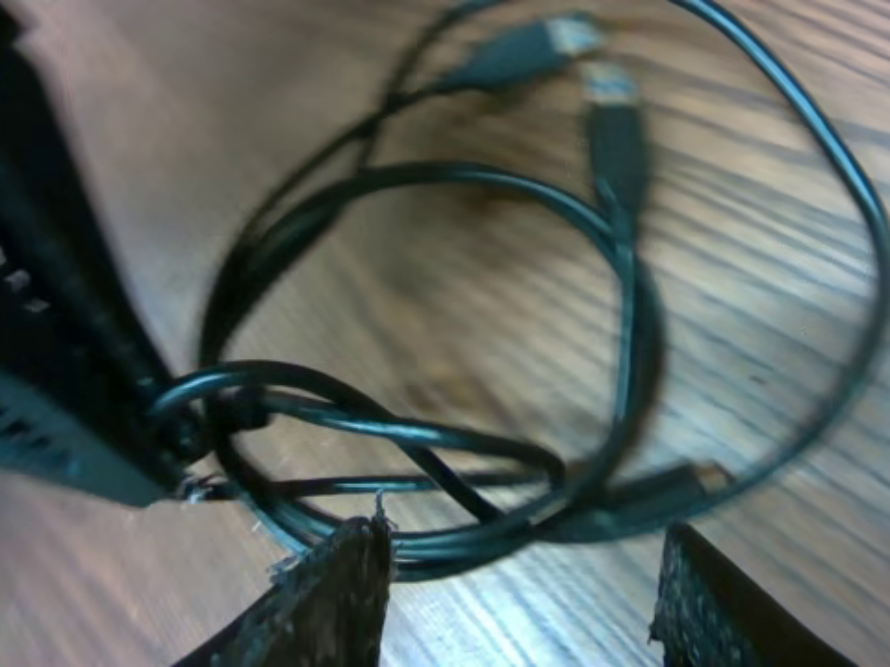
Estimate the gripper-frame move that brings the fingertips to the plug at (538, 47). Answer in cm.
right by 0.2 centimeters, up by 7.4 centimeters, forward by 12.7 centimeters
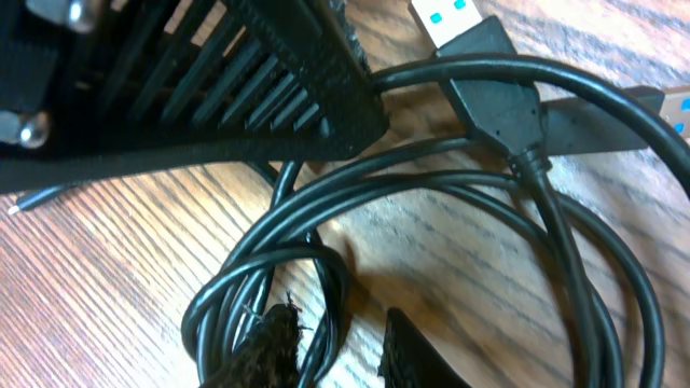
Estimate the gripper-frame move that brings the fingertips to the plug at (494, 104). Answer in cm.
right by 3.2 centimeters, up by 5.8 centimeters, forward by 0.2 centimeters
